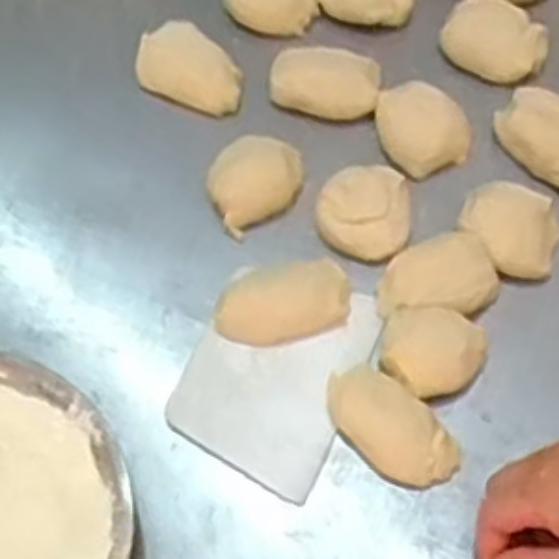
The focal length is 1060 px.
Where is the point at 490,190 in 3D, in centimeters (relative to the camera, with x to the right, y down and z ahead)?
(12.6, -5.2, 64.2)

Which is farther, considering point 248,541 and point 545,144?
point 545,144

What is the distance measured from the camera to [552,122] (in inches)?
26.03

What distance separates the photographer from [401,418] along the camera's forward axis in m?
0.59

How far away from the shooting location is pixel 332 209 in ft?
2.11

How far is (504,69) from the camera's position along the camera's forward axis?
0.70 metres

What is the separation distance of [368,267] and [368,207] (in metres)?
0.04

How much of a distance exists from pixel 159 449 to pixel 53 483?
6.9 centimetres

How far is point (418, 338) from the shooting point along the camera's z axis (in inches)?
23.68

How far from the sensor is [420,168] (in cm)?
66.9

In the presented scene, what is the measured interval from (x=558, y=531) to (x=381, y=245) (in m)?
0.21

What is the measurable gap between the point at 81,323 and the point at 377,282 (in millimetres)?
180

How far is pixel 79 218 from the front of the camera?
68.2 cm

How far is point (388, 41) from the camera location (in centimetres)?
72.2

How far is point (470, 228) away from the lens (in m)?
0.64

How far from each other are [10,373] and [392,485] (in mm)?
221

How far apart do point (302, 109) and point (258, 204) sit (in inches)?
3.10

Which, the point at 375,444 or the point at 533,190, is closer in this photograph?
the point at 375,444

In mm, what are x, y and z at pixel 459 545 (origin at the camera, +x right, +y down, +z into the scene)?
(99, 146, 576)

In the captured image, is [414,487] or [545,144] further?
[545,144]

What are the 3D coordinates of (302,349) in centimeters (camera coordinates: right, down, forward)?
(1.4, 4.1, 62.7)
